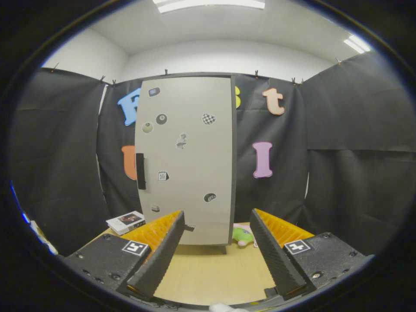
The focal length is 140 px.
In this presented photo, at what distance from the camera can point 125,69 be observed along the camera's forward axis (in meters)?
1.19

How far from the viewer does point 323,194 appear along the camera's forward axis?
83.0 centimetres

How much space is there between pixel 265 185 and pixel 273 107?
29.91 inches

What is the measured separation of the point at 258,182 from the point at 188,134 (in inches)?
31.13

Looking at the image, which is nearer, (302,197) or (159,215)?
(159,215)

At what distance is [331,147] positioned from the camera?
76.6 cm

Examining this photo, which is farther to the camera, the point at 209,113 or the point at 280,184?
the point at 280,184

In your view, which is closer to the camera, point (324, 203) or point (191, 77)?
point (191, 77)

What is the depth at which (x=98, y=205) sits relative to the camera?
2.890ft

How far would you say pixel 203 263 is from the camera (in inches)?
18.76

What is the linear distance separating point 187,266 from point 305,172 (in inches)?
47.13

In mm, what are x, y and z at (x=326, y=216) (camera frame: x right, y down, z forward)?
(948, 547, 733)

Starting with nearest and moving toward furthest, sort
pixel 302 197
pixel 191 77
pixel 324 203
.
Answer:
pixel 191 77 → pixel 324 203 → pixel 302 197

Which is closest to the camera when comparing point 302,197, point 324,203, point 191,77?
point 191,77

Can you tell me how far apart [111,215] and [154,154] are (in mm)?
1050

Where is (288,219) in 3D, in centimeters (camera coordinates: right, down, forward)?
(75.7, 67.7, 105.5)

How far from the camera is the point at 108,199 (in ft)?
3.22

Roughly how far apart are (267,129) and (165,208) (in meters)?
0.98

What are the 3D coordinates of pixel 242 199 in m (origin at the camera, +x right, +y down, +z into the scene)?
(0.274, 0.398, 1.062)

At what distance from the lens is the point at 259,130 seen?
105.5cm

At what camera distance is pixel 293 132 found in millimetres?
1048

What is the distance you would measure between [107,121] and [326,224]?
2136mm

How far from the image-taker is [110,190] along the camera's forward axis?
98.5 centimetres
